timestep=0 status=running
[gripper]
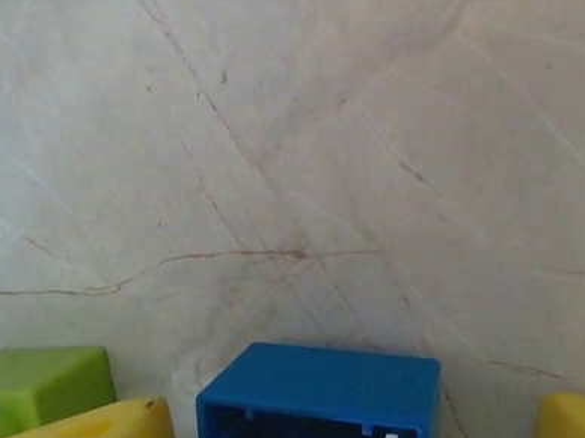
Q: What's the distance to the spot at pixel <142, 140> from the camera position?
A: 0.105 m
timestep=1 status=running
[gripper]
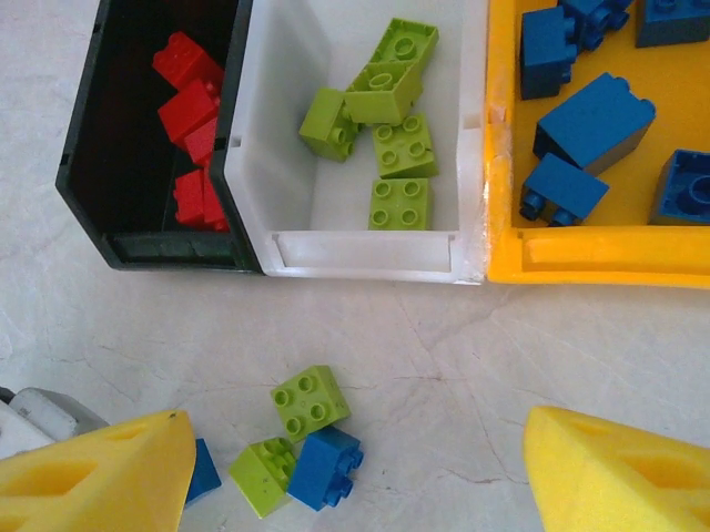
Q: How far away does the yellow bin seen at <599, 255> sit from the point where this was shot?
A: 0.182 m
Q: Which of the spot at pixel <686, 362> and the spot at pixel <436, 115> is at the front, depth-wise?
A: the spot at pixel <686, 362>
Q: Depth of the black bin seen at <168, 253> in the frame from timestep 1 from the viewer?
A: 0.272 m
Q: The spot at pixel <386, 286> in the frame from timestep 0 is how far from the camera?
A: 0.096 m
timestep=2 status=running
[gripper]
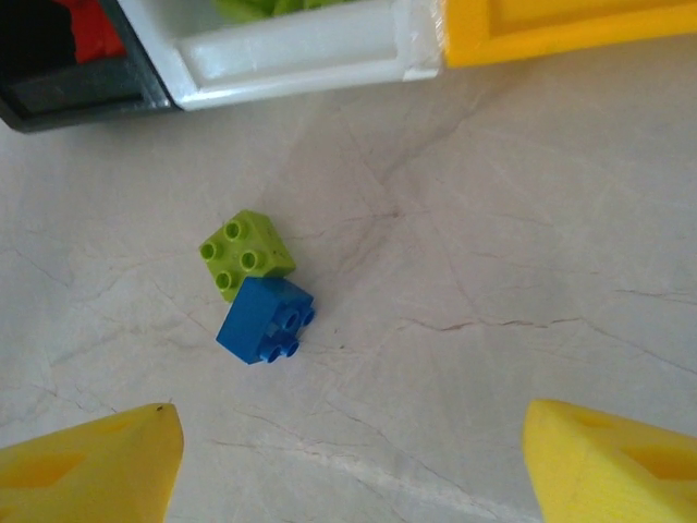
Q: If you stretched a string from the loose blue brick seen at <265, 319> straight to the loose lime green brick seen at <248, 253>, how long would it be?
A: 0.033 m
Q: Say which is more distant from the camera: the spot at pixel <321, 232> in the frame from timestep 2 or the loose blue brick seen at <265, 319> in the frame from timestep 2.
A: the spot at pixel <321, 232> in the frame from timestep 2
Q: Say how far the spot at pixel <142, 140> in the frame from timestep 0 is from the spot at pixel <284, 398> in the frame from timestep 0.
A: 0.051 m
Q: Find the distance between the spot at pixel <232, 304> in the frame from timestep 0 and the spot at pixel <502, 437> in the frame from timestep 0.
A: 0.050 m
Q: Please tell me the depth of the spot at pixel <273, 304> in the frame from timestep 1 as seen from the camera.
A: 0.278 m
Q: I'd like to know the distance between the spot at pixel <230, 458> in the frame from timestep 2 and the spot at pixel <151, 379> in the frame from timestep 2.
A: 0.063 m
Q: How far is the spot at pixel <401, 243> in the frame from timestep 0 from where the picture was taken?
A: 0.093 m
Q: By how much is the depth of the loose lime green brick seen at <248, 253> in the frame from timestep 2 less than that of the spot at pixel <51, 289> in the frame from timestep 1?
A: 0.164 m
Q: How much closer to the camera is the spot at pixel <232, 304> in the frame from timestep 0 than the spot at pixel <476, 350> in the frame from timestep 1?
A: 0.124 m
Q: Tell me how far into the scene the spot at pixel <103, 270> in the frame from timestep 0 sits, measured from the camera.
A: 0.113 m
